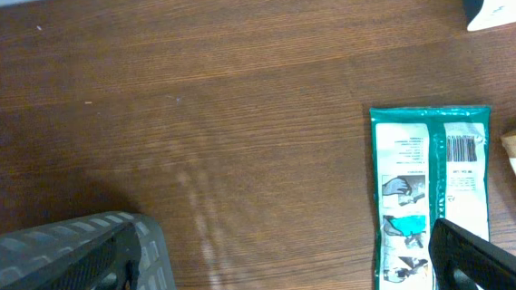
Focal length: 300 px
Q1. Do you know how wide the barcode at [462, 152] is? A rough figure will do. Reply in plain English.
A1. roughly 0.03 m

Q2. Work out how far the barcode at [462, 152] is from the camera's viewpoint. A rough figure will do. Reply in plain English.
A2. Somewhere near 0.35 m.

